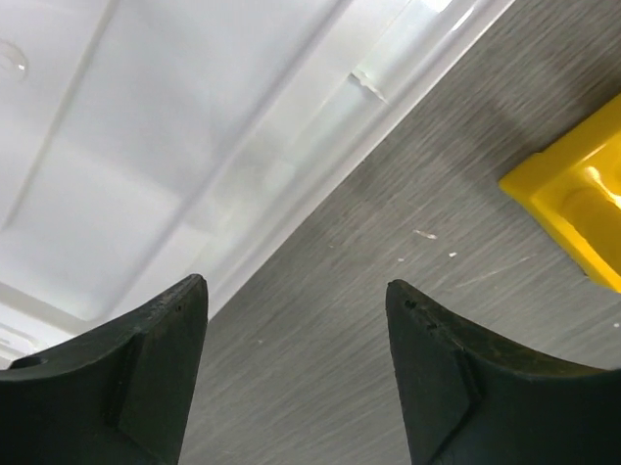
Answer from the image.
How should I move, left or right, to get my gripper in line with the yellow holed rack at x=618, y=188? For the yellow holed rack at x=618, y=188, it's right.
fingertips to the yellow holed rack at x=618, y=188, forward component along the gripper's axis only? 2.6 cm or so.
